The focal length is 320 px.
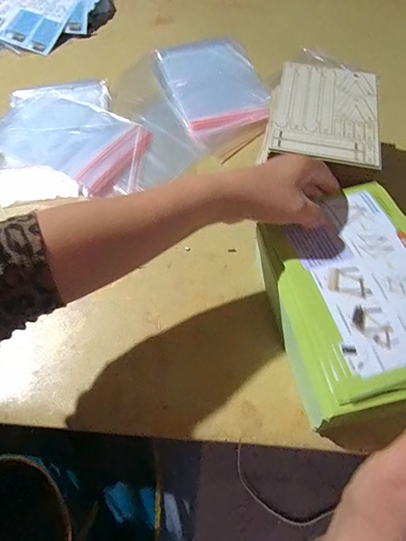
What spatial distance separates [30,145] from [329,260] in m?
0.511

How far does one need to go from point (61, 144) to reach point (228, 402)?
0.477m

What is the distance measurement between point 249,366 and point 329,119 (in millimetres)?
323

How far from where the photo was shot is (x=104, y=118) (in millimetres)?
571

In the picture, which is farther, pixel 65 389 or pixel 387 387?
pixel 65 389

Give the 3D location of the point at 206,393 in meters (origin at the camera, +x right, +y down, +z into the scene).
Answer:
(0.004, 0.137, 0.363)

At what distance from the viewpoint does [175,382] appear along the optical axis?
37.0 centimetres

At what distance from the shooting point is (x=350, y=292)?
315 millimetres

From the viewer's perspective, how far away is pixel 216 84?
0.627 metres

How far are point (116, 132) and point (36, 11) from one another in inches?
17.21

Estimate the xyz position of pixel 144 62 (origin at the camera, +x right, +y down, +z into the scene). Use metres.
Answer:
(-0.119, -0.422, 0.658)

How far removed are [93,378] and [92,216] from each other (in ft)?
0.661

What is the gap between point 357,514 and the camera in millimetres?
246

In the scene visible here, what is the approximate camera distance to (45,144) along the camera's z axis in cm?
54.4

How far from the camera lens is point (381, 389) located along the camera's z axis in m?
0.278

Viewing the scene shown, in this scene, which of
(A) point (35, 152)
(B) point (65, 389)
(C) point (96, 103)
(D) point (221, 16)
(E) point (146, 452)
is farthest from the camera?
(D) point (221, 16)

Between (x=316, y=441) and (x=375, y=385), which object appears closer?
(x=375, y=385)

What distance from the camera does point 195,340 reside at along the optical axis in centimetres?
39.3

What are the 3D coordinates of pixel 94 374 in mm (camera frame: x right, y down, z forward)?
(-126, 120, 375)

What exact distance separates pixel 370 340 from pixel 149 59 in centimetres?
66.7

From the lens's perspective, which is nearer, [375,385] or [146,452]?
[375,385]

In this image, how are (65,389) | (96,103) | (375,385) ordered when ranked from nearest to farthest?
(375,385) → (65,389) → (96,103)

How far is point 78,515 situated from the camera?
39.3 cm
